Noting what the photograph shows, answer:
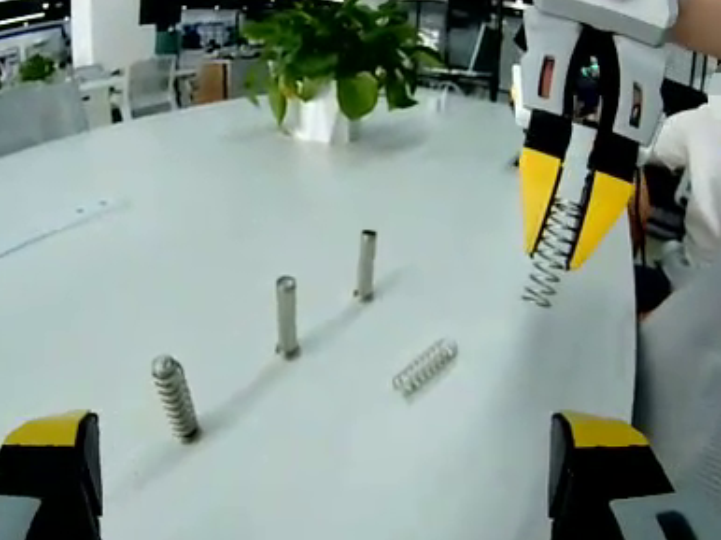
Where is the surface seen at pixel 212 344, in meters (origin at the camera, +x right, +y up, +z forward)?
(-0.102, -0.053, 0.258)

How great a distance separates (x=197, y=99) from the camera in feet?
12.884

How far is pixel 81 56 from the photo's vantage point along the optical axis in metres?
3.851

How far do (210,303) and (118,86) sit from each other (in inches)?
125.46

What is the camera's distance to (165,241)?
37.2 cm

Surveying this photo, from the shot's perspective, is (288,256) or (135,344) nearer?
(135,344)

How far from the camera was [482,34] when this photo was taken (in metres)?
1.629

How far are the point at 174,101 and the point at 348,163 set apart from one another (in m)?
3.125

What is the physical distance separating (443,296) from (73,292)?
0.328 metres

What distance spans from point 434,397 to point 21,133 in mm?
1089

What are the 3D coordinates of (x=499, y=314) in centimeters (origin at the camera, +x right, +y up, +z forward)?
(11.6, -3.8, 31.5)

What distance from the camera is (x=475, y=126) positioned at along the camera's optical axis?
3.430ft

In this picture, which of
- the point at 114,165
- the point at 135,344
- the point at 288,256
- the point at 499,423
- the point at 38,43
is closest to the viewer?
the point at 499,423

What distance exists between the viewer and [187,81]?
3278mm

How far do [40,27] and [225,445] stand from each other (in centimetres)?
690.2

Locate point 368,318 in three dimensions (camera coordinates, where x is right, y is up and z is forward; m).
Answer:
(0.007, -0.037, 0.301)

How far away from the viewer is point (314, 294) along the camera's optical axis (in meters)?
0.322

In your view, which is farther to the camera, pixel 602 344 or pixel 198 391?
pixel 602 344

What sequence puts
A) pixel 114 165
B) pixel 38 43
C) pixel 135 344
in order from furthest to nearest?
pixel 38 43, pixel 114 165, pixel 135 344

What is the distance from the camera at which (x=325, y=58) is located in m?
0.586

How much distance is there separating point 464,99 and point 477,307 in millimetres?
1518

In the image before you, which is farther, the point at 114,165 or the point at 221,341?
the point at 114,165

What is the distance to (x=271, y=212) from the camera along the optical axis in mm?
450
